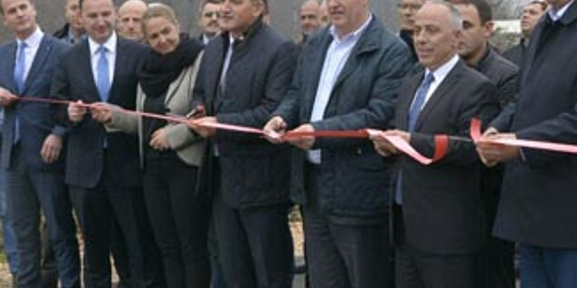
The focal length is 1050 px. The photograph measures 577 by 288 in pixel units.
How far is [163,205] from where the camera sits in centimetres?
688

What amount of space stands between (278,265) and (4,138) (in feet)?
8.90

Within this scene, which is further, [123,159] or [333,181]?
[123,159]

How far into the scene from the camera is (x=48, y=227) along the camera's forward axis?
801 cm

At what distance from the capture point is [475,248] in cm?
517

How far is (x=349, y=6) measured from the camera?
19.4 ft

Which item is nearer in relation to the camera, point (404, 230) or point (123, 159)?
point (404, 230)

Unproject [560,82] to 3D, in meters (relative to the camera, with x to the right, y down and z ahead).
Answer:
(1.22, -0.28, 4.68)

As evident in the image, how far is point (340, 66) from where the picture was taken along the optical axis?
598 cm

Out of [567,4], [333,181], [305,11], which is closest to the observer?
[567,4]

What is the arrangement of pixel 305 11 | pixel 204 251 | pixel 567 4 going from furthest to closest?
pixel 305 11 > pixel 204 251 > pixel 567 4

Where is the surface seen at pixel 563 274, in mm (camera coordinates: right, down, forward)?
(1241, 592, 4688)

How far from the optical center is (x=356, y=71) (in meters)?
5.86

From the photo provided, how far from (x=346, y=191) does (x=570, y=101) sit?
4.90 ft

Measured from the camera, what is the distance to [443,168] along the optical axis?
515 centimetres

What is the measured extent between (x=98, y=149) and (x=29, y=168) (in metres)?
0.87

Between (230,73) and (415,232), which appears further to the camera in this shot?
(230,73)

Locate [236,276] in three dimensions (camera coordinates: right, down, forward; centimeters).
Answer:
(-32, 82, 655)

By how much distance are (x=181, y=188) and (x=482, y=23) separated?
2148mm

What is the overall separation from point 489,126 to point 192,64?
242 cm

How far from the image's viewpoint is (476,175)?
5.26 meters

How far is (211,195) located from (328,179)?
109 centimetres

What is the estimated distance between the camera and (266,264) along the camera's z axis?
20.7 ft
